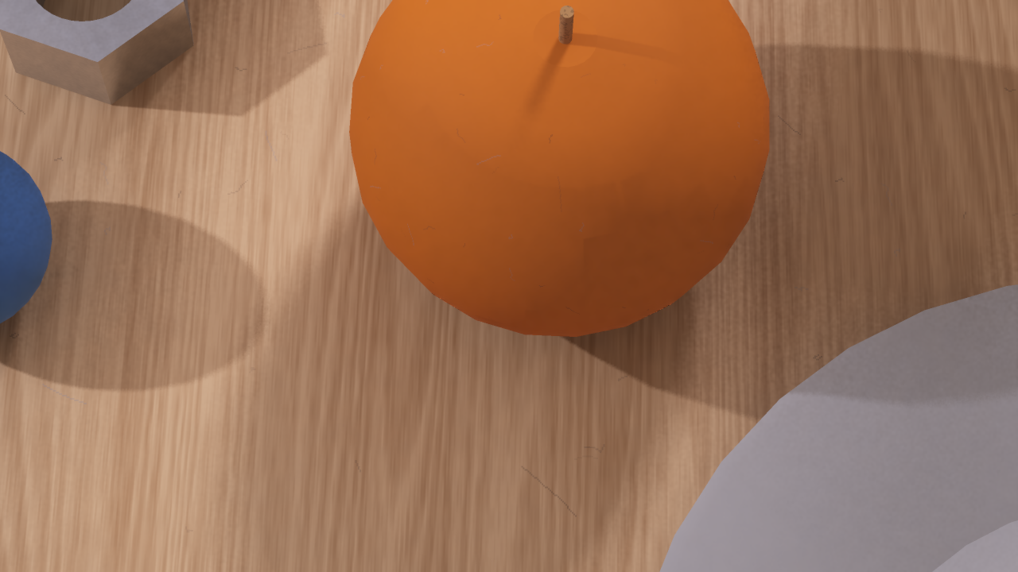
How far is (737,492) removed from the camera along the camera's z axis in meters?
0.489

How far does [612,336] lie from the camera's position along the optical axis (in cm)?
51.9

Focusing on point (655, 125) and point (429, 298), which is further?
point (429, 298)

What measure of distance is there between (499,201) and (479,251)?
0.039 ft

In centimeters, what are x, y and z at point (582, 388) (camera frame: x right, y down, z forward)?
(1.5, 2.1, 51.4)

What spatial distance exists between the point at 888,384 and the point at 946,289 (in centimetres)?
3.4

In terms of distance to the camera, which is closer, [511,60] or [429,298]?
[511,60]

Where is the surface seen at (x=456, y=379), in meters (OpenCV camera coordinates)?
(-0.011, 0.019, 0.515)

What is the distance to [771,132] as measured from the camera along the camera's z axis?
1.760ft

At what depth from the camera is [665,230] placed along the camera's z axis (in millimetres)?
465

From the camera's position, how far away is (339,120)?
0.536 m

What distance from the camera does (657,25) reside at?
0.463m

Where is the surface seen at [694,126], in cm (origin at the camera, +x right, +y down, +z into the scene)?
(3.4, -2.9, 46.2)

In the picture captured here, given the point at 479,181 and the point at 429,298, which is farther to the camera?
the point at 429,298

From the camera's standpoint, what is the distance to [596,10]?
462 millimetres

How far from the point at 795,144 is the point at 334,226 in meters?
0.100

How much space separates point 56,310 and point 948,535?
18.7cm

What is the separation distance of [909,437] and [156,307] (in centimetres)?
15.6

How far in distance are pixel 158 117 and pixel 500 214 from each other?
108 millimetres

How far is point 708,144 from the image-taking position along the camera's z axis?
46.5cm

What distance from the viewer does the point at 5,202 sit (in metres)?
0.491
